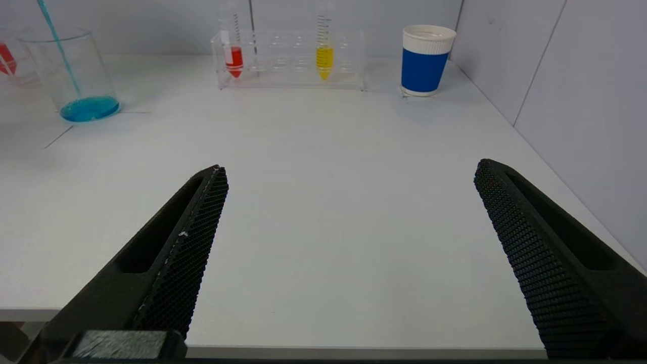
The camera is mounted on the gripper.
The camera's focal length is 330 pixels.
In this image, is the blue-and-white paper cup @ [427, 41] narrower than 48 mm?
Nope
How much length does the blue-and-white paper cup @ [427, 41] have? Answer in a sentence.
The maximum extent of the blue-and-white paper cup @ [427, 41] is roughly 110 mm.
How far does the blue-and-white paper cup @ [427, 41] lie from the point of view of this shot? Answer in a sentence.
Seen from the camera, the blue-and-white paper cup @ [427, 41] lies at a depth of 460 mm.
